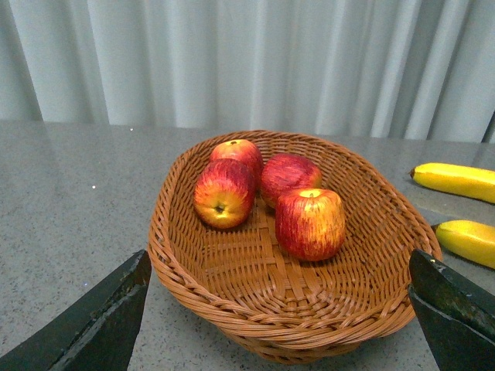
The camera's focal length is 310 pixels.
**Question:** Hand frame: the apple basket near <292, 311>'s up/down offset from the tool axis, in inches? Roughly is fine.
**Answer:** 5 down

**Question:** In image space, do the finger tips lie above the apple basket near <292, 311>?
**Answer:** yes

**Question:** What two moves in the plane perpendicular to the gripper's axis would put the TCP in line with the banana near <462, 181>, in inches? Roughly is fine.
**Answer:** 12 to the right, then 5 down

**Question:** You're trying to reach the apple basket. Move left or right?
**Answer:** right

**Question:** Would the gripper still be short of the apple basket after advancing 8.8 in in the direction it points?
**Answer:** no

